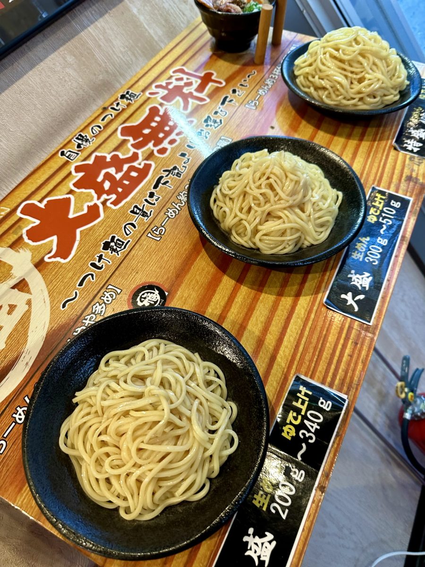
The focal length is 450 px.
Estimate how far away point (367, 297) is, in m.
0.498
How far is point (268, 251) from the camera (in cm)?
51.3
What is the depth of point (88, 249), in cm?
55.9
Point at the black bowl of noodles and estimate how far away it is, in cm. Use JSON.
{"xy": [59, 465], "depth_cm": 38.3}
